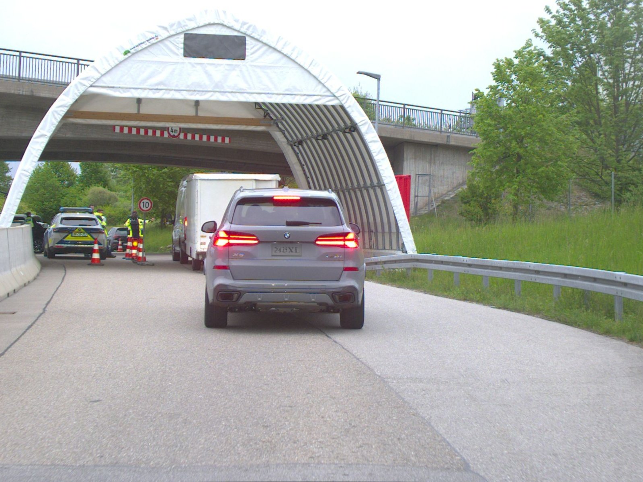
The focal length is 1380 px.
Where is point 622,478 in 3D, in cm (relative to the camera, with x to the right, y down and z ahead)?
(176, 138, 808)

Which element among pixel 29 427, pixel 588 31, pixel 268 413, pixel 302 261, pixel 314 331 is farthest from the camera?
pixel 588 31

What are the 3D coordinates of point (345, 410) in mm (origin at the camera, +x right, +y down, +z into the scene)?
(181, 1284, 10509)

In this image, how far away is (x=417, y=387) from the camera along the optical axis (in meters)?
11.9

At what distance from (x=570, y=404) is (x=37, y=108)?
4552cm

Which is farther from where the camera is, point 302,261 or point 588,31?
point 588,31

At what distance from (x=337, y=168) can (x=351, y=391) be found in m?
31.9

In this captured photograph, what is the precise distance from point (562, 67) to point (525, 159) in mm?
6887

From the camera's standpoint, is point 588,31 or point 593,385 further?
point 588,31

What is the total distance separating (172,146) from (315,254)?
4892 centimetres

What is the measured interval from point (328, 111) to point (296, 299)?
81.0 ft

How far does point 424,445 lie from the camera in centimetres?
903

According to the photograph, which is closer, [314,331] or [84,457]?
[84,457]

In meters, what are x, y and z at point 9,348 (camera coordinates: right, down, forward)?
(-3.33, 1.14, 14.64)

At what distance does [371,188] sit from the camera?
1556 inches

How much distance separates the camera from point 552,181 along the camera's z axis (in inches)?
1786

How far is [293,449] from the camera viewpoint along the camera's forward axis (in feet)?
28.7

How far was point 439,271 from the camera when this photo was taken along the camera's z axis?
30756 mm

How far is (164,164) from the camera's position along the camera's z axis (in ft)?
231

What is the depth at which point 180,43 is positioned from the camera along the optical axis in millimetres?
34995

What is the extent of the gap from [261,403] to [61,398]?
1589 millimetres

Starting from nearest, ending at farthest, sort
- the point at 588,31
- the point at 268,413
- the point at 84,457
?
the point at 84,457
the point at 268,413
the point at 588,31

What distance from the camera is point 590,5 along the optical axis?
51912 mm
